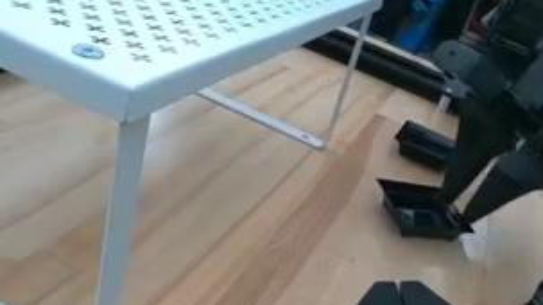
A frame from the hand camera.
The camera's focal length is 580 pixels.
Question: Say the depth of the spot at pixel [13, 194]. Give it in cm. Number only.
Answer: 35.8

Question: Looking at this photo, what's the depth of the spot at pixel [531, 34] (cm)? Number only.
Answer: 64.3

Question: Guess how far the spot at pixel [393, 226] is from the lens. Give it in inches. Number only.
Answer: 17.2

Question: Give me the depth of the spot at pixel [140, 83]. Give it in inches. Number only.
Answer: 7.8

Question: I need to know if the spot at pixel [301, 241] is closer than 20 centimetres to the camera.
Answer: No

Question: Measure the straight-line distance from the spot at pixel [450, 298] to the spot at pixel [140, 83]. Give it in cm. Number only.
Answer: 26.5

